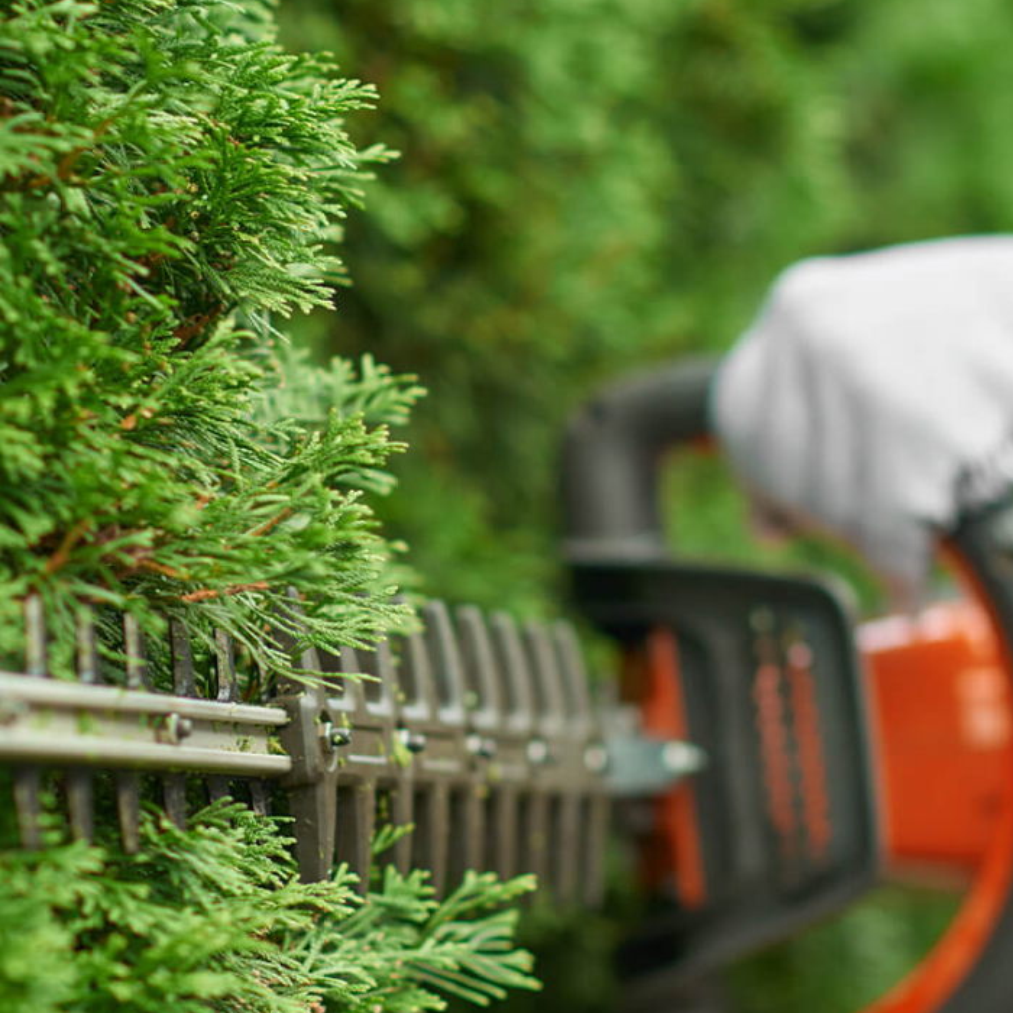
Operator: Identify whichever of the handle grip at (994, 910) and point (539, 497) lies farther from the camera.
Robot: Point (539, 497)
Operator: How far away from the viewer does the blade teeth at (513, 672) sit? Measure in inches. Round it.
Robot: 20 inches
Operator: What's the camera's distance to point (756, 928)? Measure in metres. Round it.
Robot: 0.62 metres
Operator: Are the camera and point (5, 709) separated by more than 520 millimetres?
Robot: No
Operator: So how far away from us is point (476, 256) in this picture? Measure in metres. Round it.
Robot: 0.69 metres
